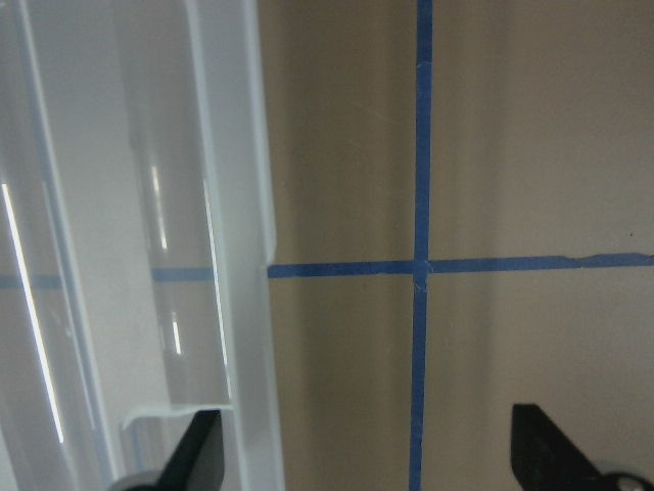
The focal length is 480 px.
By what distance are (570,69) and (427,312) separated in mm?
187

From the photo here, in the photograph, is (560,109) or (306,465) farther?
(306,465)

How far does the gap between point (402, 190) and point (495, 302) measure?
109 mm

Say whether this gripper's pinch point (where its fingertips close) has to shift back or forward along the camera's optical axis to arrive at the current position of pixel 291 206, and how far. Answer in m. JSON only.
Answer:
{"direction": "forward", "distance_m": 0.166}

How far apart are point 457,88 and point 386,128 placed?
0.168ft

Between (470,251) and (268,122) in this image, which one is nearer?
(268,122)

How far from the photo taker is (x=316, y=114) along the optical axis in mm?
310

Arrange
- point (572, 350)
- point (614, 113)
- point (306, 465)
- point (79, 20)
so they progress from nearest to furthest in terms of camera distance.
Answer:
point (79, 20), point (614, 113), point (572, 350), point (306, 465)

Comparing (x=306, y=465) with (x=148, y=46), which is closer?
(x=148, y=46)

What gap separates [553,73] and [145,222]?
287mm

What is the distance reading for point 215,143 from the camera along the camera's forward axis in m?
0.313

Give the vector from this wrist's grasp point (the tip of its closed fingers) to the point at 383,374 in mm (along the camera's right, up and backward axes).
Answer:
(30, -41, -202)

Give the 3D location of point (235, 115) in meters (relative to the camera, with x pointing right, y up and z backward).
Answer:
(-0.061, 0.085, -0.309)

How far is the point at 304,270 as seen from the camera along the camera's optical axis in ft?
1.110

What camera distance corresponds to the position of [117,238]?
0.329 metres

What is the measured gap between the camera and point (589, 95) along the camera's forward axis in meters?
0.309

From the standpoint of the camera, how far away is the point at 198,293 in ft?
1.120

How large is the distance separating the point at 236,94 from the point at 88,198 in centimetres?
12.3

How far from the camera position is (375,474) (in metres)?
0.386

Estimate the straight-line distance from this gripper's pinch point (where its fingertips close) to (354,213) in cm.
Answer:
18.6

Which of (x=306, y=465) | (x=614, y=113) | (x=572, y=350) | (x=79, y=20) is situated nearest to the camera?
(x=79, y=20)

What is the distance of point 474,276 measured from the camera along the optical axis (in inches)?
13.45

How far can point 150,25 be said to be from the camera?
29.3cm

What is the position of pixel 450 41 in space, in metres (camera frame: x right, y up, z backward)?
(0.076, 0.128, -0.299)

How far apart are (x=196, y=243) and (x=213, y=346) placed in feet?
0.259

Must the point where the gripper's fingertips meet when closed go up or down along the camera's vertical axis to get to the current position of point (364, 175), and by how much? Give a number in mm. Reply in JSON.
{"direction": "up", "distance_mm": 105}

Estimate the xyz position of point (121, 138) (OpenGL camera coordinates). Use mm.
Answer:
(-136, 70, -311)
